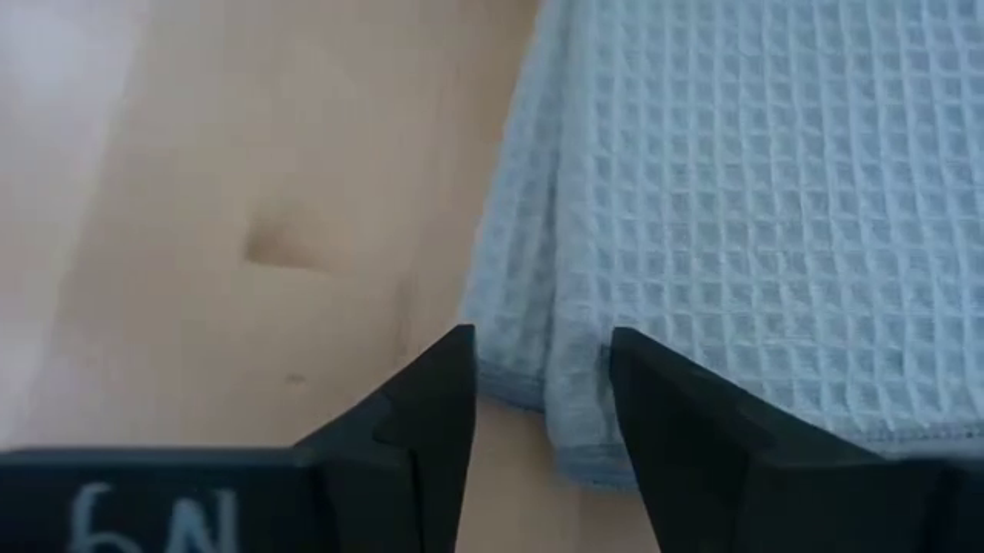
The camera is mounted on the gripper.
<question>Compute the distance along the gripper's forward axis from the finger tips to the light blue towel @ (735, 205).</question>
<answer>3.2 cm</answer>
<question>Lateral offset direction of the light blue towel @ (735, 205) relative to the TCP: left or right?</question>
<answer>right</answer>
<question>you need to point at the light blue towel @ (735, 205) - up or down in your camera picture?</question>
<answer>up</answer>
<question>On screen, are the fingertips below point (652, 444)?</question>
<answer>no</answer>
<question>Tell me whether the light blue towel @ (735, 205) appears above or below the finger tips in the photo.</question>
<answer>above</answer>
